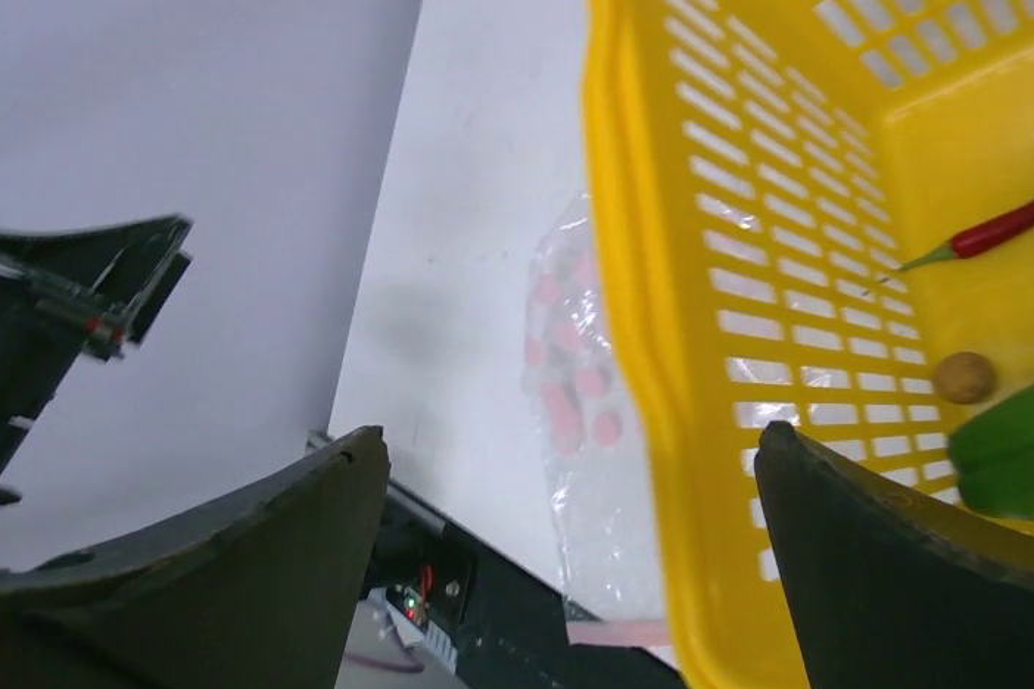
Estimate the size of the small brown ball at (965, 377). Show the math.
Actual size ~ 2.7 cm
Endpoints: (965, 352), (965, 404)
Apparent size = 404 - 352 = 52 px
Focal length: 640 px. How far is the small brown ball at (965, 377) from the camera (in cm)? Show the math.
Distance = focal length * actual size / apparent size = 640 * 2.7 / 52 = 33.2 cm
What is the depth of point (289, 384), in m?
0.846
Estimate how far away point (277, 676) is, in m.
0.093
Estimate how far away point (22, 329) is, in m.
0.375
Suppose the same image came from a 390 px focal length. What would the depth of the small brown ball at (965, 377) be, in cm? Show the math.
Distance = focal length * actual size / apparent size = 390 * 2.7 / 52 = 20.2 cm
